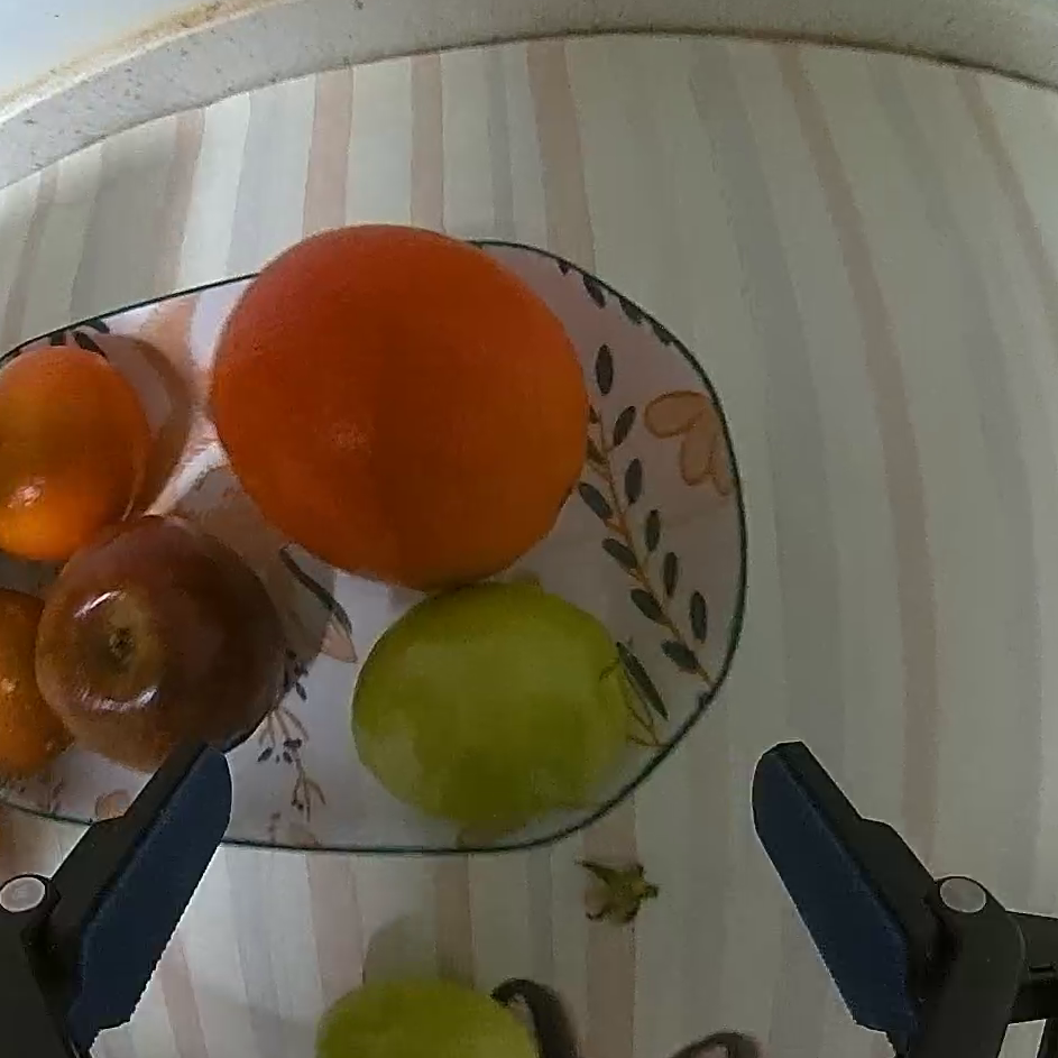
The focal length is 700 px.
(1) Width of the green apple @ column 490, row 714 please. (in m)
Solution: Close to 0.056 m.
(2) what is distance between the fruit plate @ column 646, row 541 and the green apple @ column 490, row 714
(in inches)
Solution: The distance is about 2.6 in.
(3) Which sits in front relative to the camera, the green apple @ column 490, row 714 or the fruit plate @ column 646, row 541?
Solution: The green apple is closest.
